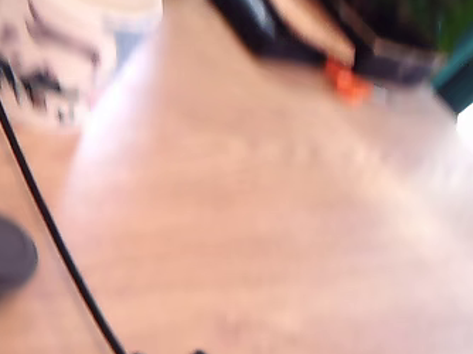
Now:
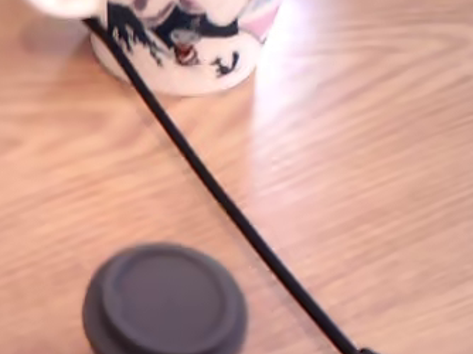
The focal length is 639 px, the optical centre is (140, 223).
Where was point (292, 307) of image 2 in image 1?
[66, 280]
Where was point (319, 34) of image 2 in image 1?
[134, 113]
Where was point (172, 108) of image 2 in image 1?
[19, 132]
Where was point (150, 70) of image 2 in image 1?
[11, 105]
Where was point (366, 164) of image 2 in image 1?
[138, 206]
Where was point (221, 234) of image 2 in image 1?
[32, 224]
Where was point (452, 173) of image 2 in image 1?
[190, 226]
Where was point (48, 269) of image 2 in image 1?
out of view
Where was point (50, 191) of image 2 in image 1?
out of view
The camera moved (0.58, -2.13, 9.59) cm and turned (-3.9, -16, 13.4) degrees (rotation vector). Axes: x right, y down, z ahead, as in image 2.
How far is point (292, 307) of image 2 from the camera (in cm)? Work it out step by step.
In image 1: (66, 280)
Lens distortion: small
With the camera's turn undone = (66, 280) rotated by (3.9, 16, -13.4) degrees = (254, 231)
Shift in y = 231 - 307 = -76 px
Pixels from centre = 231 - 223 = 8 px
Depth = (focal length * move down - pixels from centre * move ahead) / shift = (639 * (-2.13) - 8 * 9.59) / (-76) = (-1361.07 - 76.72) / (-76) = -1437.79 / (-76) = 18.9 cm
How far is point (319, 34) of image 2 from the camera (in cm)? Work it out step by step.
In image 1: (134, 113)
Lens distortion: small
With the camera's turn undone = (134, 113) rotated by (3.9, 16, -13.4) degrees = (284, 47)
Shift in x = 284 - 319 = -35 px
Pixels from centre = 284 - 140 = 144 px
Depth = (focal length * move right - pixels from centre * move ahead) / shift = (639 * 0.58 - 144 * 9.59) / (-35) = (370.62 - 1380.96) / (-35) = -1010.34 / (-35) = 28.9 cm
